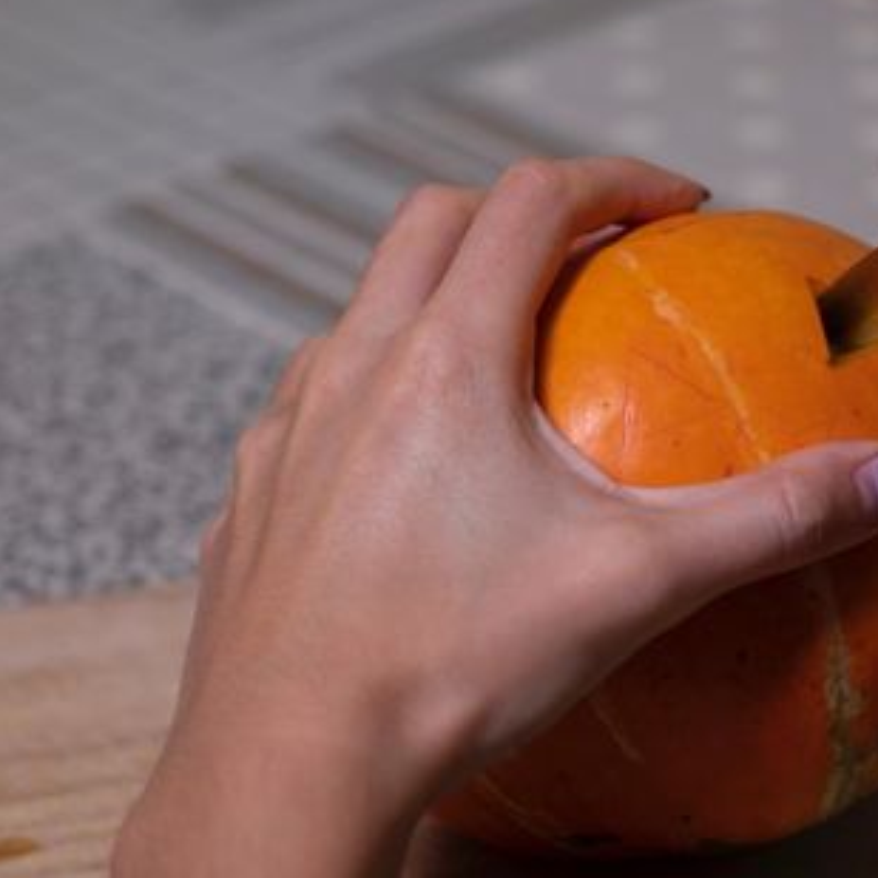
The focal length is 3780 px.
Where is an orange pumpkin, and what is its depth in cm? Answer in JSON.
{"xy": [791, 640], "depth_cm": 91.0}
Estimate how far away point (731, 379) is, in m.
0.914
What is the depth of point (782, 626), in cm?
90.9
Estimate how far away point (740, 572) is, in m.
0.880
